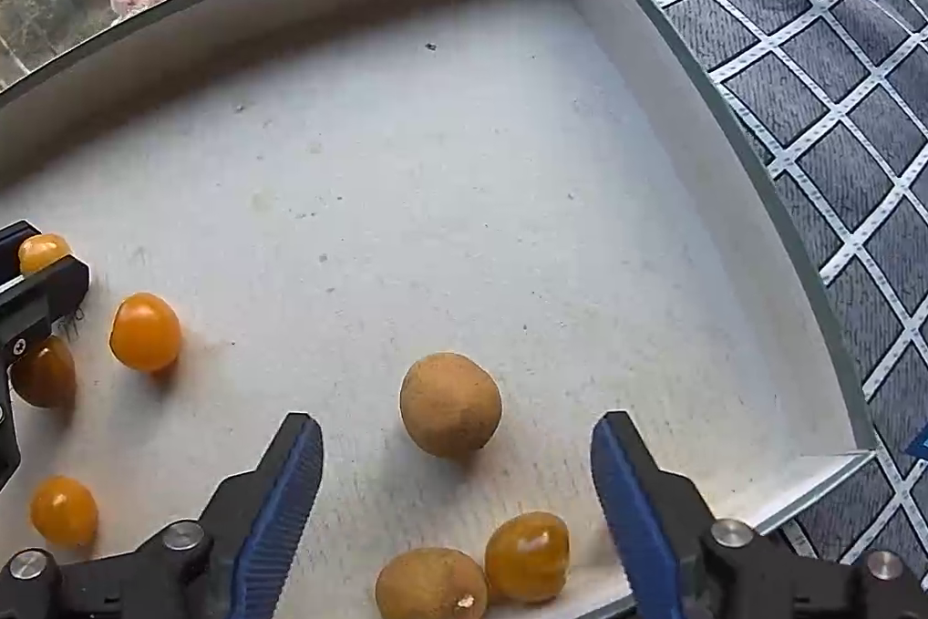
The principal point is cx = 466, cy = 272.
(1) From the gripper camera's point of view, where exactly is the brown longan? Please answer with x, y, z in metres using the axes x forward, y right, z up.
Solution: (0.126, -0.001, -0.028)
